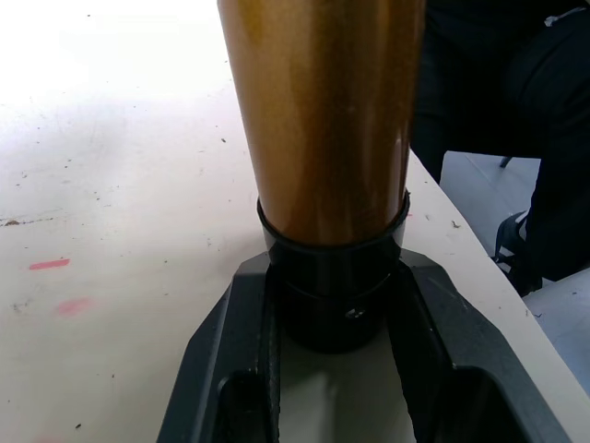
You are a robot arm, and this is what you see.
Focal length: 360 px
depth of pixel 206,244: 11.9 centimeters
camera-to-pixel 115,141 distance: 16.4 centimeters
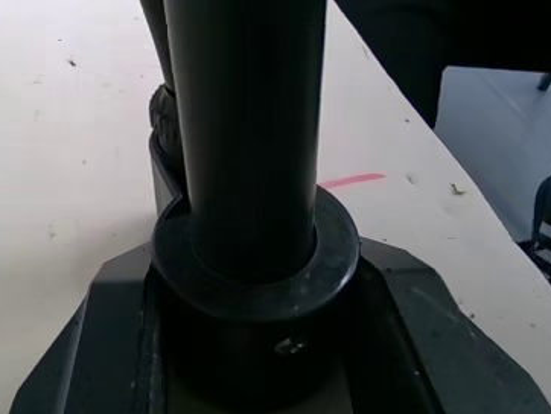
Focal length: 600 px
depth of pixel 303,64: 6.2 centimeters
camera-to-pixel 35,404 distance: 6.1 centimeters
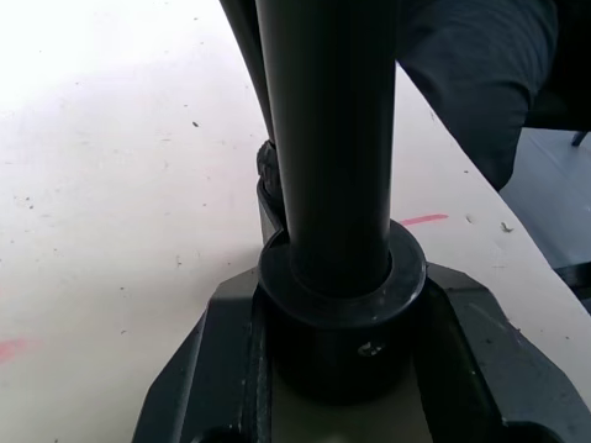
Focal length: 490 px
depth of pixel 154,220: 13.2 centimeters
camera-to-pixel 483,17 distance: 56.0 centimeters
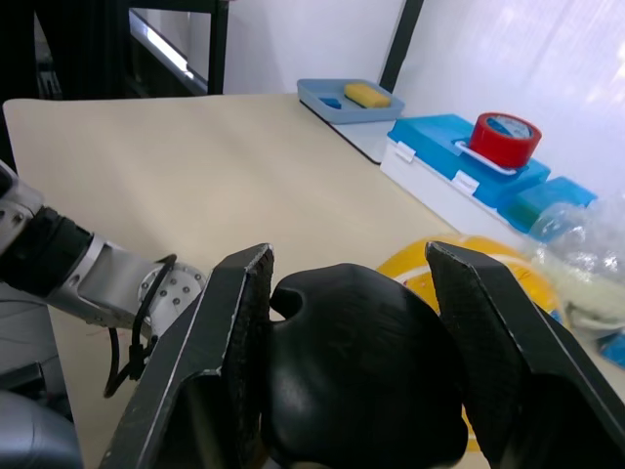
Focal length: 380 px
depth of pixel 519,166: 62.1 centimeters
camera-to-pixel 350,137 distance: 80.7 centimeters
